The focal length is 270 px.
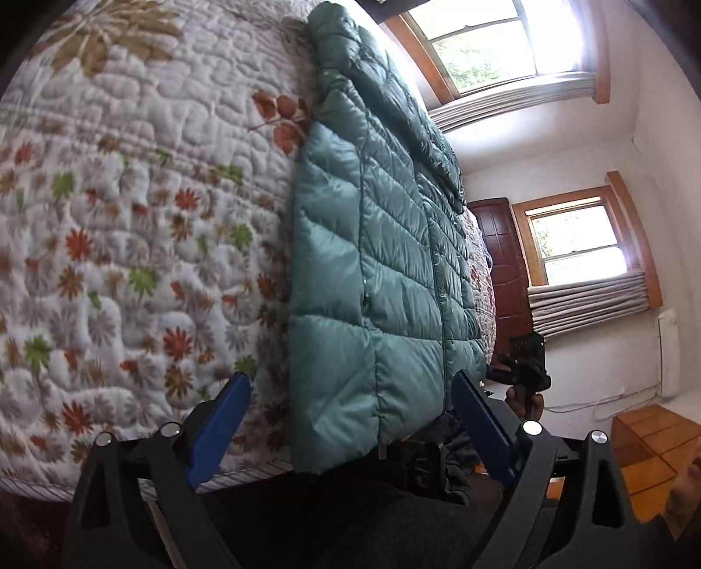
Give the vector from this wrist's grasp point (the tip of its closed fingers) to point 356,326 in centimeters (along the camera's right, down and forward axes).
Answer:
(0.4, -1.9, 1.3)

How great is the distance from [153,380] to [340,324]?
3.55 inches

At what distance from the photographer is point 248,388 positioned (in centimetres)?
10.5

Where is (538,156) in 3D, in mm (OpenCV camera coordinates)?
(2307, -1723, 2365)

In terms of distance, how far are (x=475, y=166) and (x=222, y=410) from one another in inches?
138.13

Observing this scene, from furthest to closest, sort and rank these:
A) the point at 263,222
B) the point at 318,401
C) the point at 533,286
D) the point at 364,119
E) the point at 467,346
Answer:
the point at 533,286
the point at 467,346
the point at 364,119
the point at 263,222
the point at 318,401

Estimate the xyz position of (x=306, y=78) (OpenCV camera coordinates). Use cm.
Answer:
(-4.0, -20.6, 19.0)

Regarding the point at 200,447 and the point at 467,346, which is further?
the point at 467,346

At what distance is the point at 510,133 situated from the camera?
2110 mm

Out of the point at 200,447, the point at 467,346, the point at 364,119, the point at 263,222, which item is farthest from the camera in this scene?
the point at 467,346

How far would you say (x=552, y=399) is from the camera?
2.022 m

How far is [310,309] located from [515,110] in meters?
2.805

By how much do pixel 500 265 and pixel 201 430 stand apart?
289.4 cm

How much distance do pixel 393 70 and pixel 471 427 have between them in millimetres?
385

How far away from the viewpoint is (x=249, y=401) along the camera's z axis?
0.105 m

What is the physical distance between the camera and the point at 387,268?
19.8 cm

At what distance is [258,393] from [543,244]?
10.533 feet

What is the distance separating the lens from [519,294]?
90.60 inches

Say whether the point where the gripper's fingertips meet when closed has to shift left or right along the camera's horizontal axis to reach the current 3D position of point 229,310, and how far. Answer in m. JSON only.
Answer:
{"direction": "left", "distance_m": 0.055}

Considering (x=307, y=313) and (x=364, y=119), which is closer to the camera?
(x=307, y=313)

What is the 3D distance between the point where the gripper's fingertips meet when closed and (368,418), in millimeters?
31

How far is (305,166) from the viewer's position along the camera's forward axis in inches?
6.15

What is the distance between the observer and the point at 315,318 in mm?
120

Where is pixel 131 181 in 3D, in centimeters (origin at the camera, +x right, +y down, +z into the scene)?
(-9.4, -5.0, 7.9)

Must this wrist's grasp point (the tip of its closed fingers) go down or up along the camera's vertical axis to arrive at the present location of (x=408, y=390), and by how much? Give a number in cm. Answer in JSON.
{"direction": "down", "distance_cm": 2.7}

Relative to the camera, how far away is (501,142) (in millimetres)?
2263

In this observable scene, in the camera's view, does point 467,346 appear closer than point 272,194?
No
